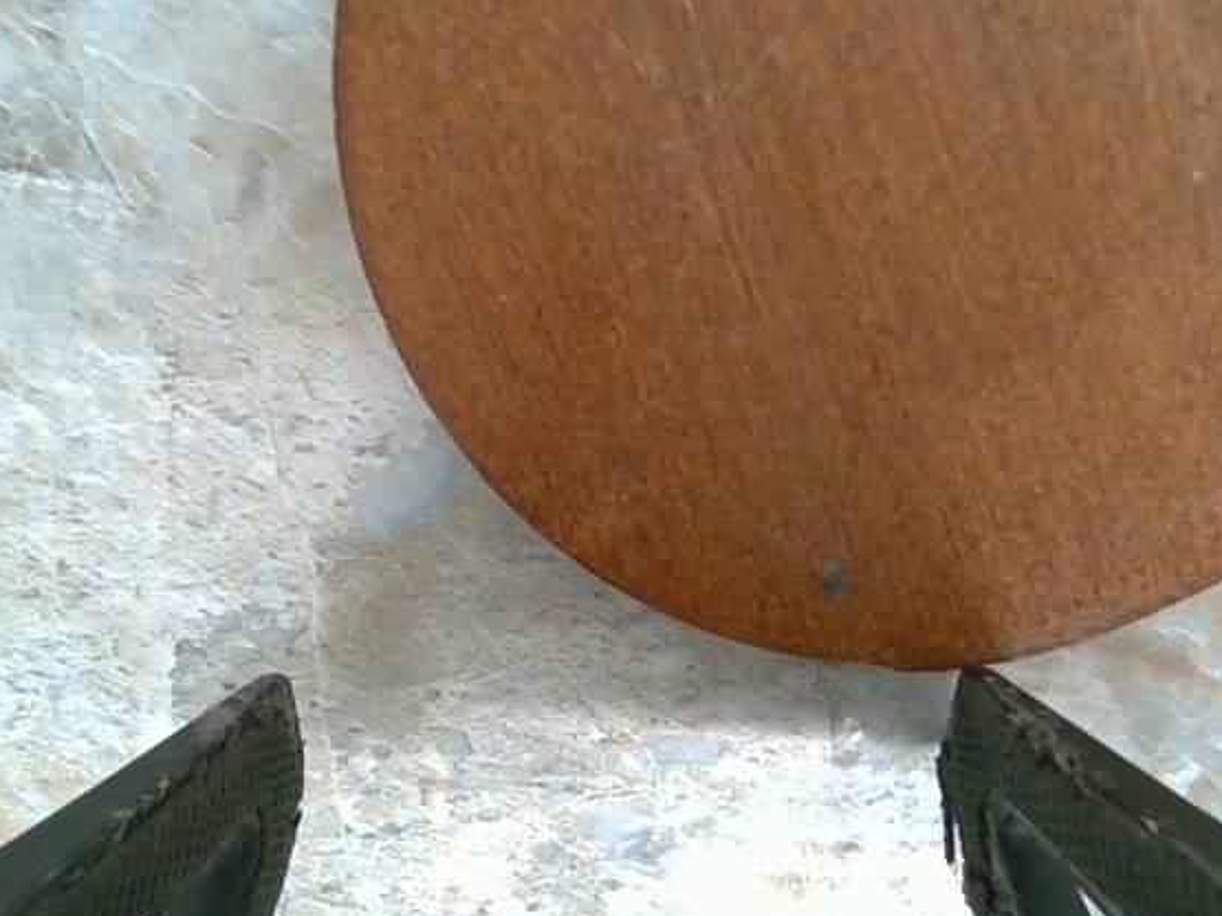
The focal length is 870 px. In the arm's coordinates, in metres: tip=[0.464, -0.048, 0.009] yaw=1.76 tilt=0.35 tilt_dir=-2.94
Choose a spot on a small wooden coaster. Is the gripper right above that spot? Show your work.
Small wooden coaster: at (833, 265)
Spot straight below the gripper: (621, 701)
Offset right in the picture ≈ 0.021 m
Offset up in the picture ≈ 0.049 m
Picture right, in the arm's axes = (cos(yaw), sin(yaw)) = (cos(1.76), sin(1.76)) = (-0.188, 0.982)
Picture up, in the arm's axes = (-sin(yaw), cos(yaw)) = (-0.982, -0.188)
Move = offset right × picture right + offset up × picture up = 0.021 × (-0.188, 0.982) + 0.049 × (-0.982, -0.188) = (-0.052, 0.011) m
New position = tip + move = (0.464, -0.048) + (-0.052, 0.011) = (0.412, -0.037) m
Length of the move = √((-0.052)² + 0.011²) = 0.053 m
Lined up (within 0.02 m)? 0.053 ≥ 0.02, so no
